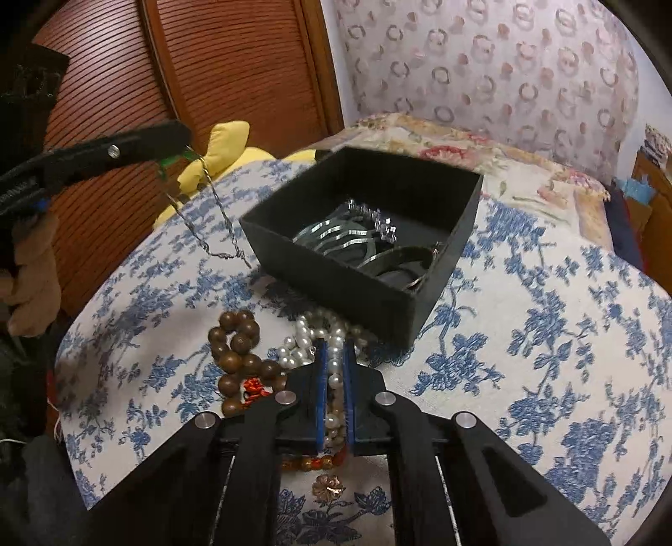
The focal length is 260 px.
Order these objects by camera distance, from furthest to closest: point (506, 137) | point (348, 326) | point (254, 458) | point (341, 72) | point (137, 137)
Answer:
point (341, 72)
point (506, 137)
point (348, 326)
point (137, 137)
point (254, 458)

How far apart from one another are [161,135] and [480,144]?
4.196 feet

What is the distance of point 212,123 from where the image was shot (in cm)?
71.2

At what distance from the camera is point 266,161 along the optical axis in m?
0.38

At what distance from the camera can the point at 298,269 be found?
15.6 cm

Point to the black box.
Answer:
[420,311]

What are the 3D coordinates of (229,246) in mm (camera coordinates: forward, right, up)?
(244, -105, 37)

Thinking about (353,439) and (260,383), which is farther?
(260,383)

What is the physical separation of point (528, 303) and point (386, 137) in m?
1.10

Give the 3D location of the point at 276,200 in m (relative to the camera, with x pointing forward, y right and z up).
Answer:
(0.182, -0.043, 0.062)

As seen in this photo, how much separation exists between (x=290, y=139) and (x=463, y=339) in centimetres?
117.7

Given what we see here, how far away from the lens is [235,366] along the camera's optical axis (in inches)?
5.32

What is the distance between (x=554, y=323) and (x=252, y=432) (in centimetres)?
18.8

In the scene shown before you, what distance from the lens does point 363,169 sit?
217 mm

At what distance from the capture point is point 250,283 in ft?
0.67

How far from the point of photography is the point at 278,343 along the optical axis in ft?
0.54

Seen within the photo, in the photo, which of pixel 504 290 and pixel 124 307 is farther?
pixel 124 307

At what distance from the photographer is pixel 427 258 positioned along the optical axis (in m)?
0.16
